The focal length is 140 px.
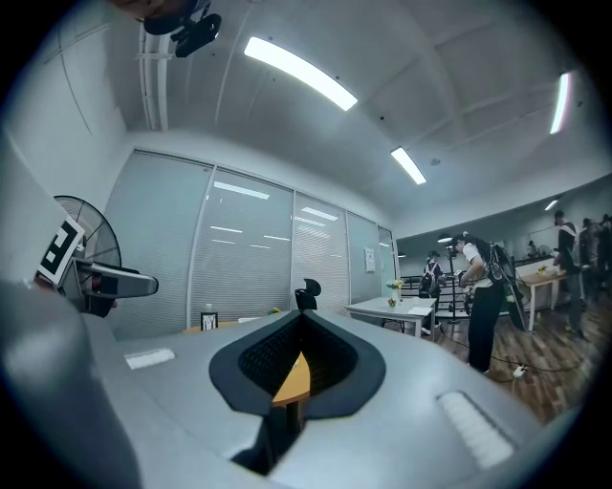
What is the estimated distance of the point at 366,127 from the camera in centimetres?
191.1

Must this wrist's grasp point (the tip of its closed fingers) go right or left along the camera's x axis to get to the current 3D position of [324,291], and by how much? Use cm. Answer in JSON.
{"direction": "right", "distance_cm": 28.7}

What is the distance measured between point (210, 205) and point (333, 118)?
2154mm

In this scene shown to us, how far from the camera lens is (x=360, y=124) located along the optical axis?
1.881m

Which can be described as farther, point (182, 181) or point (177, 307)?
point (182, 181)

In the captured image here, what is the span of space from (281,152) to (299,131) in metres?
0.520

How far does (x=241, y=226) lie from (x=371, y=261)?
240.1 centimetres

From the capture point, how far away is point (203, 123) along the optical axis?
136.8 centimetres

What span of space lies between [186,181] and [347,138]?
8.197ft

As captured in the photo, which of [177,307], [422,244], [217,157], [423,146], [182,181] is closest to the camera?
[177,307]

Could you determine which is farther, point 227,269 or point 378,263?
point 378,263

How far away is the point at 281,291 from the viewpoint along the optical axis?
1592mm

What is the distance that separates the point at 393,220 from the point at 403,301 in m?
2.573

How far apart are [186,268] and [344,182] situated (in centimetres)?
285.6

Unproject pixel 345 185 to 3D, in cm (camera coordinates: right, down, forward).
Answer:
(82.2, -111.6, 271.5)

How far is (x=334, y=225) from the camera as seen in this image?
90.10 inches

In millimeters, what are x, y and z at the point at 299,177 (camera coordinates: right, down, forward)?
(-69, -989, 2102)

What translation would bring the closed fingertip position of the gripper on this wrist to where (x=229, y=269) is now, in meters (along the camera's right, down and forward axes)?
(-0.745, 0.228, 1.234)

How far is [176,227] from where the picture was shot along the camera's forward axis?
1123mm

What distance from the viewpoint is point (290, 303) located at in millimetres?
1619

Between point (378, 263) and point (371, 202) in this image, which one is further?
point (371, 202)

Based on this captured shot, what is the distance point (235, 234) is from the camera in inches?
56.94

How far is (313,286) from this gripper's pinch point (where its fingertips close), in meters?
1.365

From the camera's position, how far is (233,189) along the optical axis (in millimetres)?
1519

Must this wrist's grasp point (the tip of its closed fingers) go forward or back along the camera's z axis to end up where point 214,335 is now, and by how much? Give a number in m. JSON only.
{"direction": "back", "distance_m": 0.042}

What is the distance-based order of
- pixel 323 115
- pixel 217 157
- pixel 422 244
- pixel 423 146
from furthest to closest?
pixel 422 244 → pixel 423 146 → pixel 323 115 → pixel 217 157

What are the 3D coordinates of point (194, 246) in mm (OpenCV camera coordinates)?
(-1046, 49, 1190)
